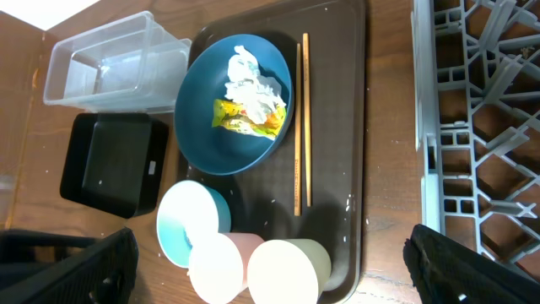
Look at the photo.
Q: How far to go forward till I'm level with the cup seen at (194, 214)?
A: 0.263 meters
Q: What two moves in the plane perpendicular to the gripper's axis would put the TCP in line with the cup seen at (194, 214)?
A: left by 0.112 meters, down by 0.187 meters
